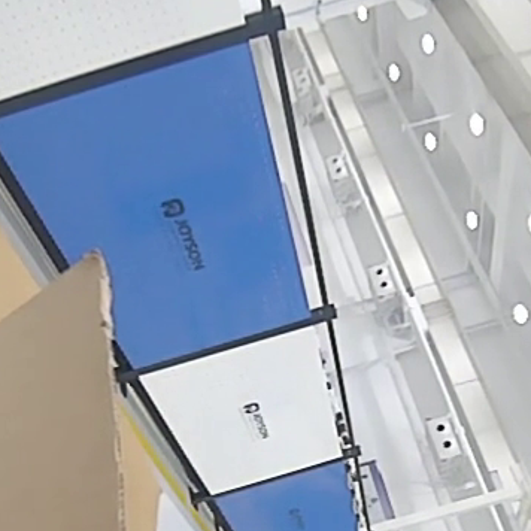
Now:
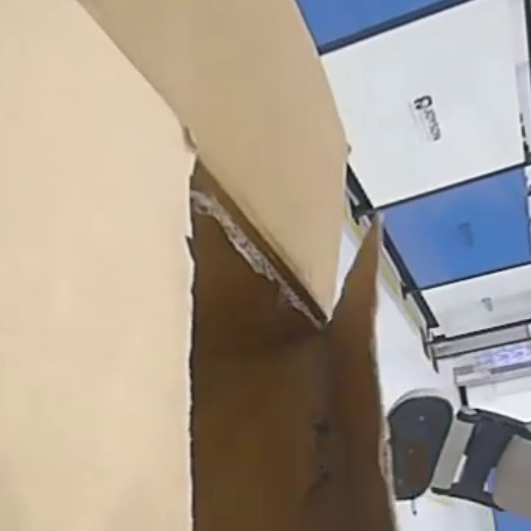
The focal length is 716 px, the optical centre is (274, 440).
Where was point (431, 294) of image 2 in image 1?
out of view
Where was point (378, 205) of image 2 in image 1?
[216, 492]
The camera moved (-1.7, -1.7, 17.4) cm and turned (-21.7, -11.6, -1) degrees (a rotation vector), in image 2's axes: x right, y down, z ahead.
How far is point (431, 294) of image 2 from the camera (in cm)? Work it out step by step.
Same point in image 1: out of view, so can't triangulate
Depth ~ 453.5 cm
